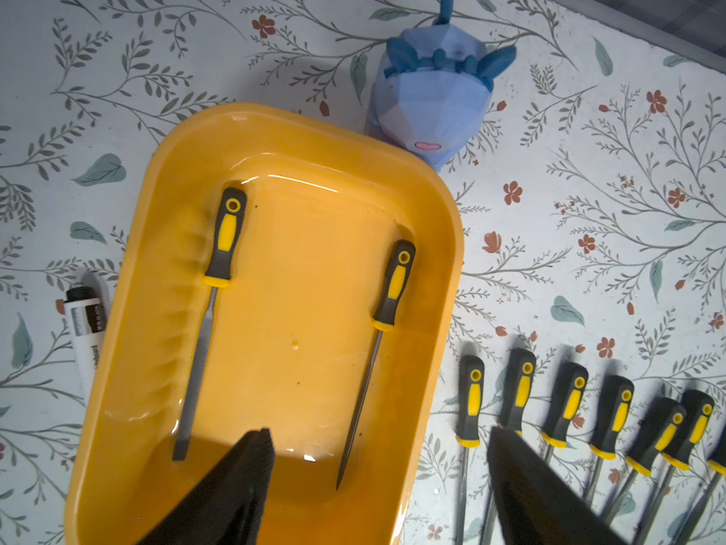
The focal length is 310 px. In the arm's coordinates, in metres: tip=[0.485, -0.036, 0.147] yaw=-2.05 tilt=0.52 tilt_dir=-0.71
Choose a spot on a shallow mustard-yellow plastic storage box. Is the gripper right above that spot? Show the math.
Shallow mustard-yellow plastic storage box: at (341, 194)
Spot straight below the gripper: (353, 352)
Offset right in the picture ≈ -0.009 m
Offset up in the picture ≈ 0.107 m
Picture right, in the arm's axes = (cos(yaw), sin(yaw)) = (cos(-2.05), sin(-2.05)) = (-0.461, -0.887)
Picture up, in the arm's axes = (-sin(yaw), cos(yaw)) = (0.887, -0.461)
Move = offset right × picture right + offset up × picture up = -0.009 × (-0.461, -0.887) + 0.107 × (0.887, -0.461) = (0.099, -0.041) m
Target = tip + move = (0.485, -0.036) + (0.099, -0.041) = (0.584, -0.077) m
Length of the move = √(0.099² + (-0.041)²) = 0.107 m
Lined up (within 0.02 m)? 0.107 ≥ 0.02, so no
